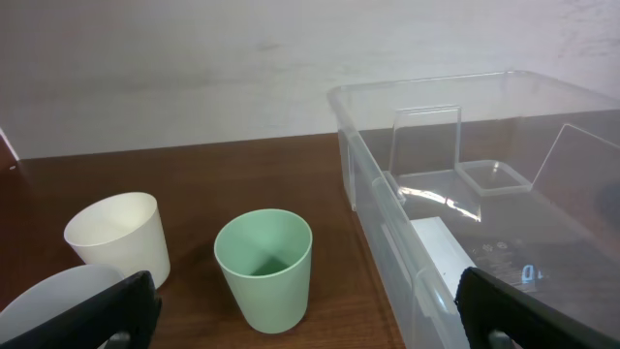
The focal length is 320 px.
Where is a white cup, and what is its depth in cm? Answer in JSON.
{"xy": [76, 284], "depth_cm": 23.3}
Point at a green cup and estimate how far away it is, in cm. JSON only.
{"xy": [263, 242], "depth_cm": 29.0}
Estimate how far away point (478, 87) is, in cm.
41.7
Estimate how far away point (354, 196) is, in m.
0.391
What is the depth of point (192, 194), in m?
0.468
